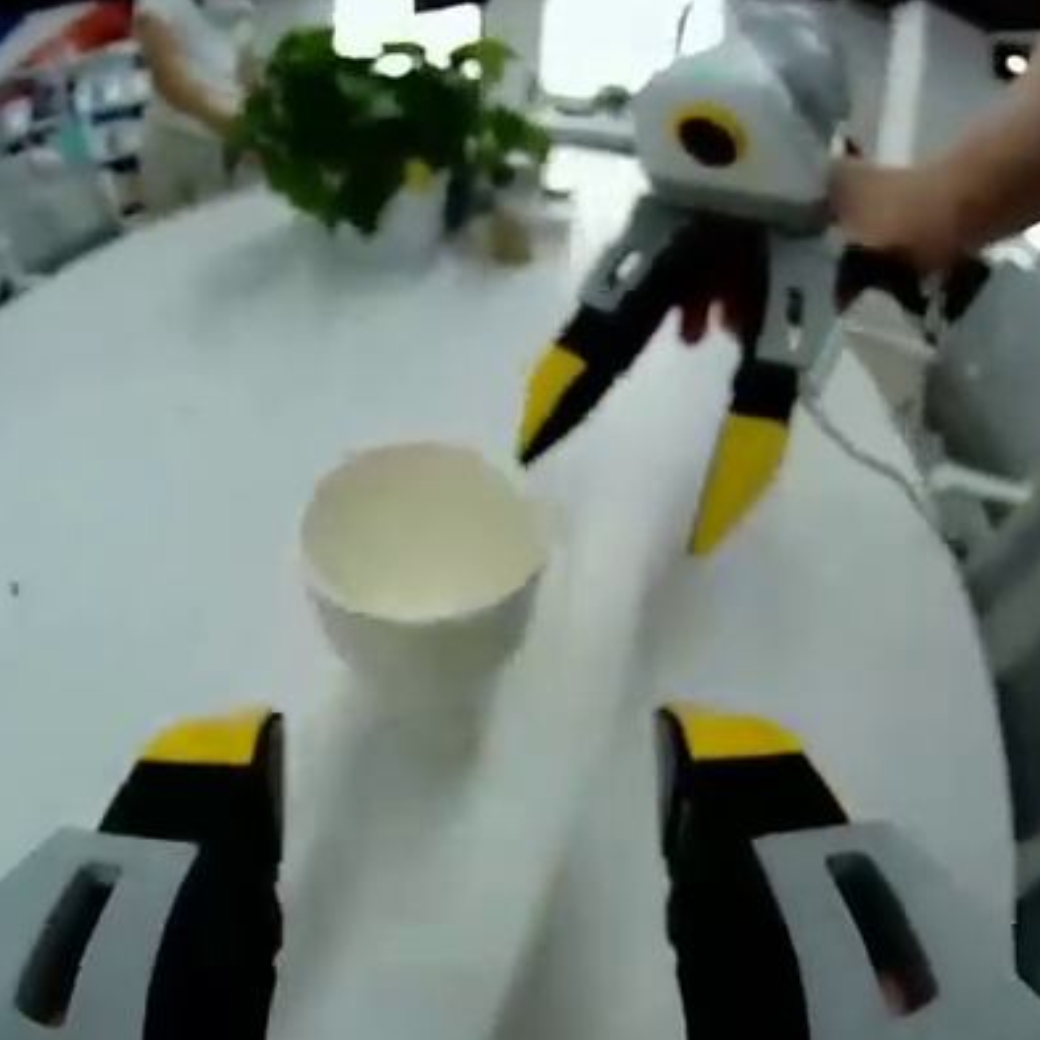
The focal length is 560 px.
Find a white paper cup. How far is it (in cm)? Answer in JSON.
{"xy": [418, 616], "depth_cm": 13.9}
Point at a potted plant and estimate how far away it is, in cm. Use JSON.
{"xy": [349, 135], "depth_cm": 48.5}
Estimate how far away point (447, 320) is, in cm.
52.5
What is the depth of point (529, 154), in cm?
56.8
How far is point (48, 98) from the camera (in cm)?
228.3
